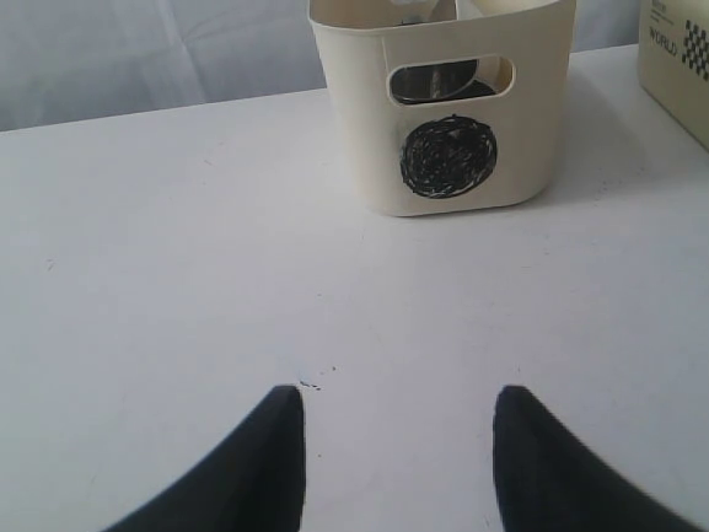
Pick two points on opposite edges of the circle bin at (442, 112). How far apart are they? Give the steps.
Physical span ≈ 14.3 cm
Edges: (336, 108), (562, 108)
Span in pixels = 562 - 336 = 226 px
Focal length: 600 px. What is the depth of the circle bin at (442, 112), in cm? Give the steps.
Depth = focal length × physical span / span in pixels = 600 × 14.3 / 226 = 38.0 cm
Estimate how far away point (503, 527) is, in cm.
24.4
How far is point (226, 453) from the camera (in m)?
0.090
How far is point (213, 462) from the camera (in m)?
0.088
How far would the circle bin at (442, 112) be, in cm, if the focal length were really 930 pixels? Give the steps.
Depth = focal length × physical span / span in pixels = 930 × 14.3 / 226 = 58.8 cm
